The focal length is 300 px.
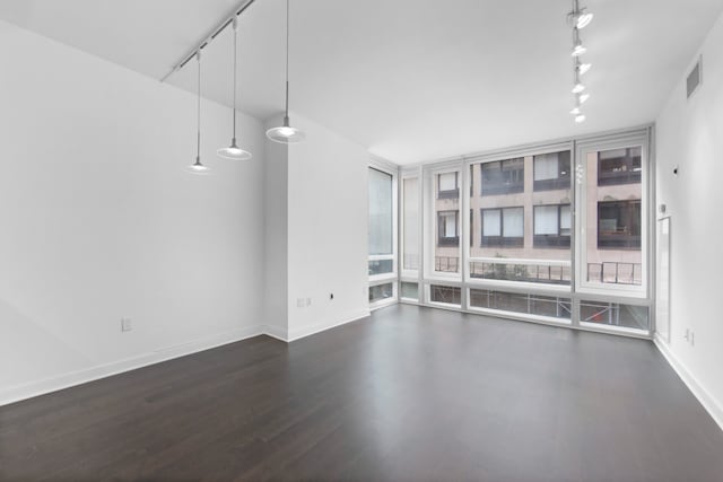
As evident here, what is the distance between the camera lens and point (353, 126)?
4.44 m

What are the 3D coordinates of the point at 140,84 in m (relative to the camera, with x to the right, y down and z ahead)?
(-2.29, -1.63, 3.14)

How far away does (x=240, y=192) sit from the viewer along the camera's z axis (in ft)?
13.3

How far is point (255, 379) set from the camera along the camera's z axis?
292 centimetres

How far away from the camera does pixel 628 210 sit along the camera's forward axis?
444 cm

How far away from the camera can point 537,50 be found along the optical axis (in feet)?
8.52

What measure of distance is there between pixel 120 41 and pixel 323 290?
3479 millimetres

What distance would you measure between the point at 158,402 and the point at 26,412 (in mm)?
904

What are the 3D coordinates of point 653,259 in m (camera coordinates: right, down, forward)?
(4.01, 0.25, 4.16)

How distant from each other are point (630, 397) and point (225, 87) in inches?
196

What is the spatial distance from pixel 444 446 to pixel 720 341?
2.29 meters

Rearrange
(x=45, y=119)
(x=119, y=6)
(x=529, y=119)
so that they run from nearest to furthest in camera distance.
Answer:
(x=119, y=6)
(x=45, y=119)
(x=529, y=119)

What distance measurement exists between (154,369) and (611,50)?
5.21 m

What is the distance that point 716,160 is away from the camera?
2346mm

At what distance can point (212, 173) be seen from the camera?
3.76m

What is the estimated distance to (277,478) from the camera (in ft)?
5.58

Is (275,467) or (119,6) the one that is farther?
(119,6)

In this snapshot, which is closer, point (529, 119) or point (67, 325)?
point (67, 325)

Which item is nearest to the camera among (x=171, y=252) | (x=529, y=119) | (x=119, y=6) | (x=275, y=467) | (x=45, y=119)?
(x=275, y=467)

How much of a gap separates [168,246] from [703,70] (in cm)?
529

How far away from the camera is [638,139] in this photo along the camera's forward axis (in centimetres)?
434

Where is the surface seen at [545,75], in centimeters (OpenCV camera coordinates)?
(181, -164, 298)
